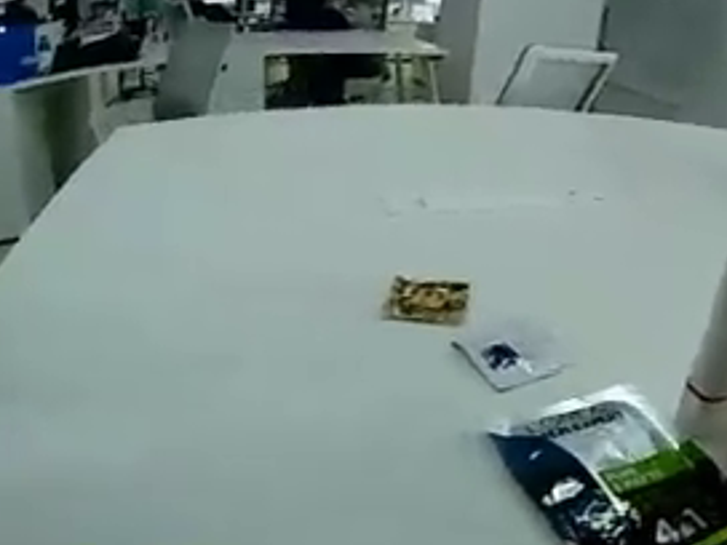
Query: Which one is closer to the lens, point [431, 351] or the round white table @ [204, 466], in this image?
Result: The round white table @ [204, 466]
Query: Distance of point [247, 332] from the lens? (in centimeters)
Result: 42.2 centimeters
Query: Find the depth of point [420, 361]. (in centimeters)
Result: 38.6 centimeters
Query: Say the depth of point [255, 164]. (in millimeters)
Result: 789 millimeters
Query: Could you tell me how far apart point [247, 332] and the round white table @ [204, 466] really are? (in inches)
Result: 5.3 inches
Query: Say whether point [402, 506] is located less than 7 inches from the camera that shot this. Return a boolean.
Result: False
